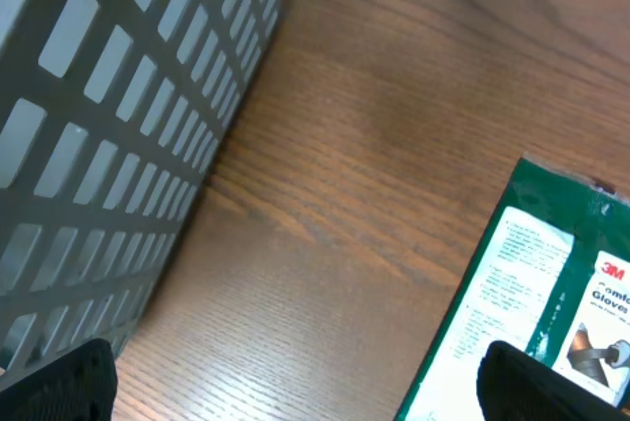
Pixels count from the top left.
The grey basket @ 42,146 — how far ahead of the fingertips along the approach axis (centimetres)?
5.6 cm.
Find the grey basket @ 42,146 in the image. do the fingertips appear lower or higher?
Lower.
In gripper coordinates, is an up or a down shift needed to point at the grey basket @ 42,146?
Up.
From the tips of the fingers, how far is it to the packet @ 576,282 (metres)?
0.293 m.
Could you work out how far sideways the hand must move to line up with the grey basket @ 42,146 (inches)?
Left: 2.9 in.
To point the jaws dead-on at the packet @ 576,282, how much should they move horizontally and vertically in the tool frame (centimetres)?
Right: 20.0 cm / down: 11.0 cm.
